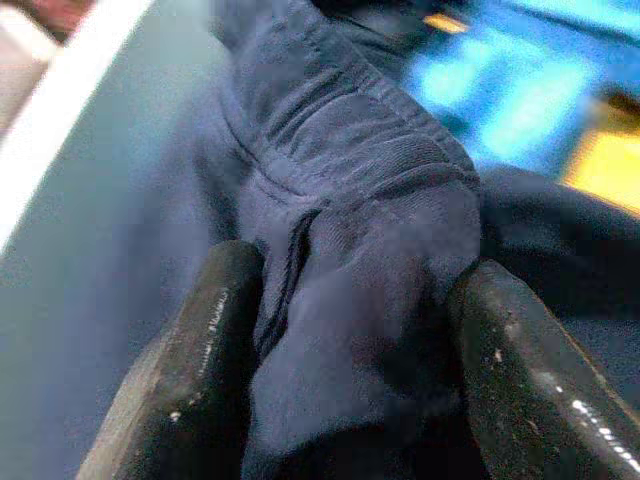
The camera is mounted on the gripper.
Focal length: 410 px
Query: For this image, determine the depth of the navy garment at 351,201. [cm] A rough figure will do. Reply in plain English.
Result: The navy garment at 351,201 is at a depth of 9 centimeters.
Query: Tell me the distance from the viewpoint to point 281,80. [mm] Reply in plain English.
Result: Point 281,80 is at a depth of 118 millimeters.
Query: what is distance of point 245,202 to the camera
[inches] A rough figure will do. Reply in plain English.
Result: Point 245,202 is at a depth of 5 inches.
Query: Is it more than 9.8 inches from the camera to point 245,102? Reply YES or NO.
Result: NO.
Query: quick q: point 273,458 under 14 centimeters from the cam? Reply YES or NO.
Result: YES.
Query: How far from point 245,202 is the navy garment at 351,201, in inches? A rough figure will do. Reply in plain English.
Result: Measured point to point, the navy garment at 351,201 and point 245,202 are 2 inches apart.
